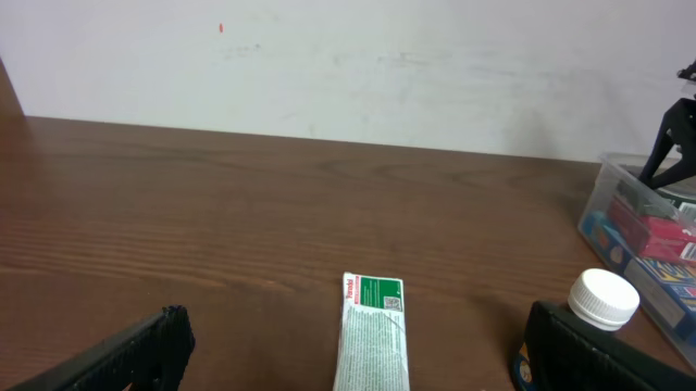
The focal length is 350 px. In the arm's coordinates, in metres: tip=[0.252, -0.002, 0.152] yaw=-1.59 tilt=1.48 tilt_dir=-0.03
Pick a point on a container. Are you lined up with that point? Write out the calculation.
Container: at (636, 227)
Going straight down, the gripper lands: below the image
Offset right in the image: about 0.295 m
Offset up in the image: about 0.218 m
Image right, in the arm's axes = (cos(yaw), sin(yaw)) = (cos(-1.59), sin(-1.59)) = (-0.019, -1.000)
Image up, in the arm's axes = (-sin(yaw), cos(yaw)) = (1.000, -0.019)
Move = offset right * image right + offset up * image up = 0.295 * (-0.019, -1.000) + 0.218 * (1.000, -0.019) = (0.212, -0.299) m
Target = tip + move = (0.252, -0.002) + (0.212, -0.299) = (0.464, -0.301) m
Distance to move = sqrt(0.212^2 + (-0.299)^2) = 0.367 m
Lined up (within 0.02 m)? 0.367 >= 0.02, so no
